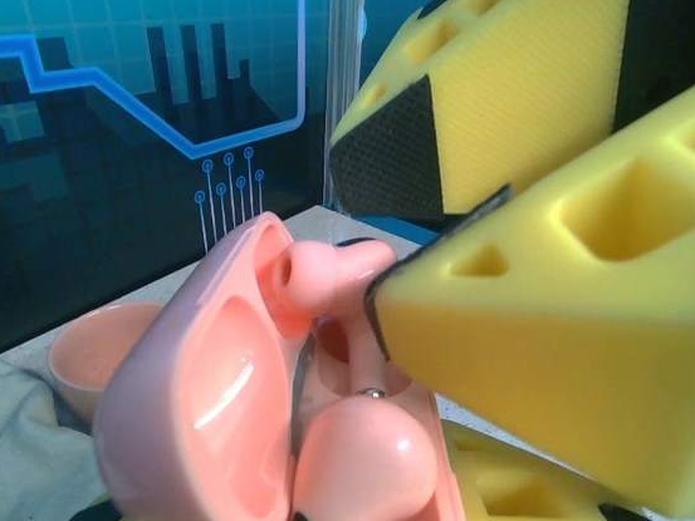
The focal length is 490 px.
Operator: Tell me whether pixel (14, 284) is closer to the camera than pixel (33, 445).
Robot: no
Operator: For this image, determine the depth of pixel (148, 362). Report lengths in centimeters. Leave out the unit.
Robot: 5.6
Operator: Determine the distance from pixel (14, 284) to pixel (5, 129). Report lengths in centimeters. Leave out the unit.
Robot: 15.7
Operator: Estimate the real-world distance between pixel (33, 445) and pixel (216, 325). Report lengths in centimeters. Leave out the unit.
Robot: 39.0
